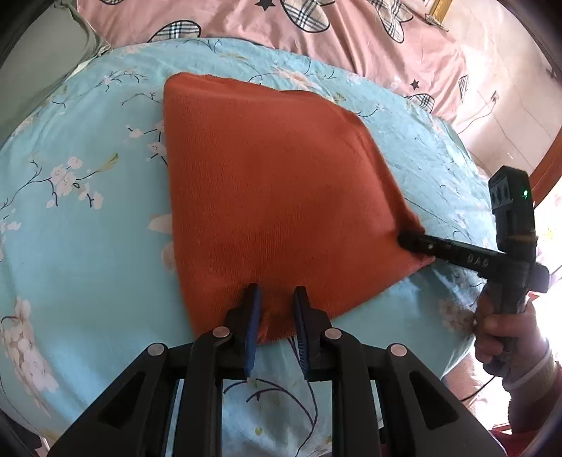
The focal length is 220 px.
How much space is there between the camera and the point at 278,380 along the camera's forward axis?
10.8 centimetres

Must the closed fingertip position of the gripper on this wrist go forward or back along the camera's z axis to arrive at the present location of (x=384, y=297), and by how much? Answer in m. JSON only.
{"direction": "forward", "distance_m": 0.033}

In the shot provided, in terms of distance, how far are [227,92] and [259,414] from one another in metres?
0.292

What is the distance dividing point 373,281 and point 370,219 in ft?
0.173

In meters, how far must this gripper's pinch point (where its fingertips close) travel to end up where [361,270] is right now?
0.064

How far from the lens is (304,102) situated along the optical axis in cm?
22.9

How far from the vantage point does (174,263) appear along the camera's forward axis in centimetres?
12.7

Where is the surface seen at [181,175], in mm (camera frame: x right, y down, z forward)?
(-59, -38, 124)

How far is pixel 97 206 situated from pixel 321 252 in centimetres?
17.5

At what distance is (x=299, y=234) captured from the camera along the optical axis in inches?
5.27

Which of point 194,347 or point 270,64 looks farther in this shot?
point 270,64

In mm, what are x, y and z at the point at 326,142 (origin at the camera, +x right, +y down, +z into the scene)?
(48, -87, 188)

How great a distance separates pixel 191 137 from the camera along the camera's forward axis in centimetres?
13.5

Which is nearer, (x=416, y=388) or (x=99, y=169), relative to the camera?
(x=416, y=388)

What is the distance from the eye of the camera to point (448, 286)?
7.26 inches

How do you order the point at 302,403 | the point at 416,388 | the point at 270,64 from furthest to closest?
the point at 270,64 > the point at 302,403 > the point at 416,388

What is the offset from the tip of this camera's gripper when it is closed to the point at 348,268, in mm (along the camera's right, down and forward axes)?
(49, -12, 11)

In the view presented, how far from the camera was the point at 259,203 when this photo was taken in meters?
0.130

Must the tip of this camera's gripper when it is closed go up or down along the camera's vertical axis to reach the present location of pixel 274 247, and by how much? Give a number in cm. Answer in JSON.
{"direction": "up", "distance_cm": 2.8}

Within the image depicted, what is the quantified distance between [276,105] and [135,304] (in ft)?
0.711

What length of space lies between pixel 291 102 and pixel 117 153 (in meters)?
0.199

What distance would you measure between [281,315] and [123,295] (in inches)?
3.79

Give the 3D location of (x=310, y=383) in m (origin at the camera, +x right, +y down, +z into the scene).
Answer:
(0.021, 0.093, 0.112)

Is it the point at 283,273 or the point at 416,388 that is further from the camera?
the point at 283,273

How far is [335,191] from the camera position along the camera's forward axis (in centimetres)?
15.9

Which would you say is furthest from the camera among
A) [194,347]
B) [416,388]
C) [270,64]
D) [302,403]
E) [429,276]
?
[270,64]

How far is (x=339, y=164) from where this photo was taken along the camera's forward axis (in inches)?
6.97
